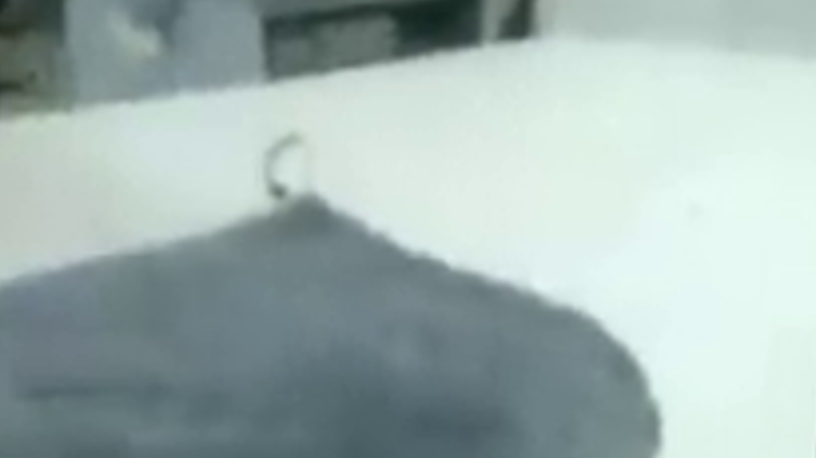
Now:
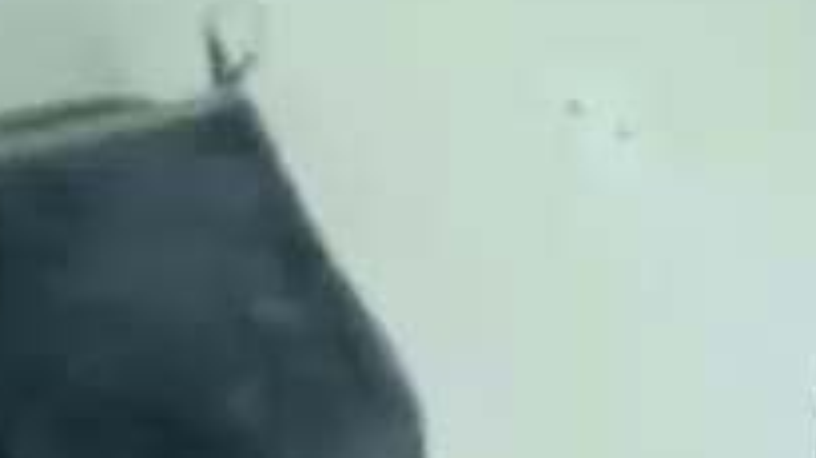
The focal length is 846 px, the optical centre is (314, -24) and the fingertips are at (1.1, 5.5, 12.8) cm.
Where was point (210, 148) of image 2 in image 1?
[289, 234]
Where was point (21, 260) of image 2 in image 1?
[105, 327]
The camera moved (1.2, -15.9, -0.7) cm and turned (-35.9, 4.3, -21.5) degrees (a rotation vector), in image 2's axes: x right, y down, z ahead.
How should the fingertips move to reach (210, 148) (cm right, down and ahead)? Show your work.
Same point in image 1: (289, 234)
Lens distortion: small
Corrected for the turn = (289, 234) rotated by (35.9, -4.3, 21.5) degrees = (232, -343)
Disparity in y = -343 - 148 = -491 px
Pixels from centre = -343 - (-24) = -319 px
Depth = (focal length * move down - pixels from centre * move ahead) / disparity = (846 * (-15.9) - (-319) * (-0.7)) / (-491) = (-13451.4 - 223.3) / (-491) = -13674.7 / (-491) = 27.9 cm
Right of the camera = (x - centre x) * depth / focal length = (210 - 314) * 27.9 / 846 = -3.4 cm
Down from the camera = (y - centre y) * depth / focal length = (148 - (-24)) * 27.9 / 846 = 5.7 cm
From the fingertips = (right, down, depth) - fingertips = (-3.4, 5.7, 27.9) - (1.1, 5.5, 12.8) = (-4.5, 0.2, 15.1) cm
Between the fingers? no
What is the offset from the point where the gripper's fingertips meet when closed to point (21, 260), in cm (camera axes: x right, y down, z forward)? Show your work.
Same point in image 1: (105, 327)
Lens distortion: noticeable, but triangulation still works here
Corrected for the turn = (105, 327) rotated by (35.9, -4.3, 21.5) degrees = (28, -325)
Disparity in y = -325 - 260 = -585 px
Pixels from centre = -325 - (-24) = -301 px
Depth = (focal length * move down - pixels from centre * move ahead) / disparity = (846 * (-15.9) - (-301) * (-0.7)) / (-585) = (-13451.4 - 210.7) / (-585) = -13662.1 / (-585) = 23.4 cm
Right of the camera ~ -8.8 cm
Down from the camera ~ 8.6 cm
From the fingertips = (right, down, depth) - fingertips = (-8.8, 8.6, 23.4) - (1.1, 5.5, 12.8) = (-9.9, 3.1, 10.6) cm
Between the fingers? no
